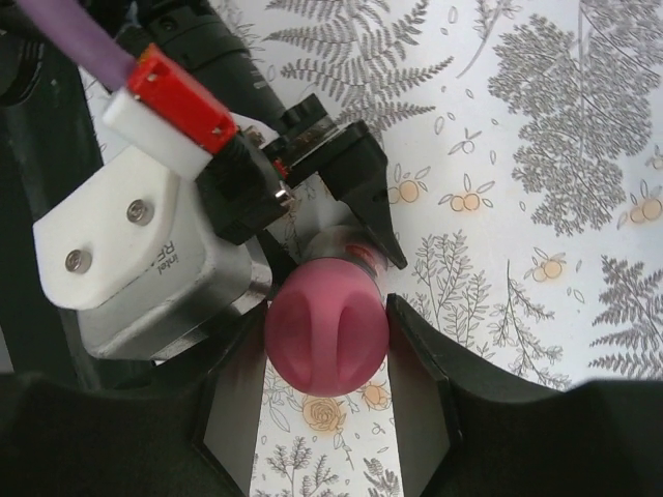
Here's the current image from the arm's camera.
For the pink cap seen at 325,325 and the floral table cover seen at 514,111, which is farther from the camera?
The floral table cover.
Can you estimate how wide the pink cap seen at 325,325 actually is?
39 mm.
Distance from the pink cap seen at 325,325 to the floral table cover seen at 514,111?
179 mm.
